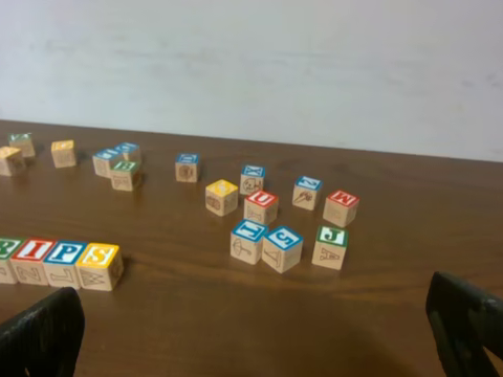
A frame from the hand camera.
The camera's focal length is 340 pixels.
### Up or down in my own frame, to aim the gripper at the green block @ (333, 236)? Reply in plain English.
To aim directly at the green block @ (333, 236), the end effector must shift, in its own frame, down.

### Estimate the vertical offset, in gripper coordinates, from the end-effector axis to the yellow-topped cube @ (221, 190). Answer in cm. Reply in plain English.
The up/down move of the end effector in its own frame that lines it up with the yellow-topped cube @ (221, 190) is 10.4 cm down.

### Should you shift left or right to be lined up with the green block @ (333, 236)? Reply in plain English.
Relative to the gripper, the green block @ (333, 236) is on the right.

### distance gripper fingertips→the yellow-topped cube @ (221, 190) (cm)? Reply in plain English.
The distance separating the yellow-topped cube @ (221, 190) from the fingertips is 32.3 cm.

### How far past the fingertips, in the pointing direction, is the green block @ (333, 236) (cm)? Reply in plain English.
The along-axis distance from the fingertips to the green block @ (333, 236) works out to 22.5 cm.

